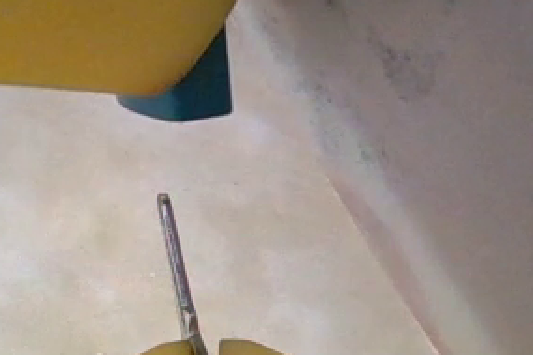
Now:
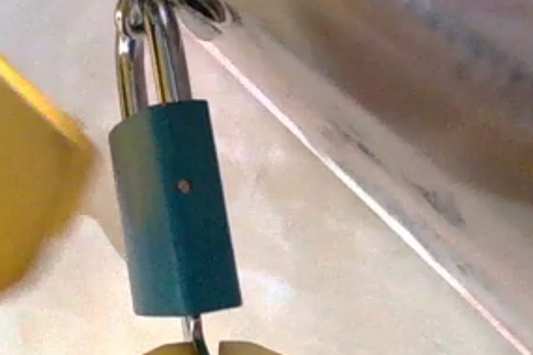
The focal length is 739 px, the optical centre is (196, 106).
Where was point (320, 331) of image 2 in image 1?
[295, 168]
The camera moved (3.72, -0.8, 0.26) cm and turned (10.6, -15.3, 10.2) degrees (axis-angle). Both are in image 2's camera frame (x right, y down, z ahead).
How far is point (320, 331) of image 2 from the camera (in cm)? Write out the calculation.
Match in image 1: (295, 168)
Lens distortion: small
Corrected for the turn = (295, 168) rotated by (-10.6, 15.3, -10.2) degrees = (539, 280)
Disparity in x = 539 - 320 = 219 px
Pixels from centre = 539 - 196 = 343 px
Depth = (focal length * move right - pixels from centre * move ahead) / disparity = (739 * 3.72 - 343 * 0.26) / 219 = (2749.08 - 89.18) / 219 = 2659.9 / 219 = 12.1 cm
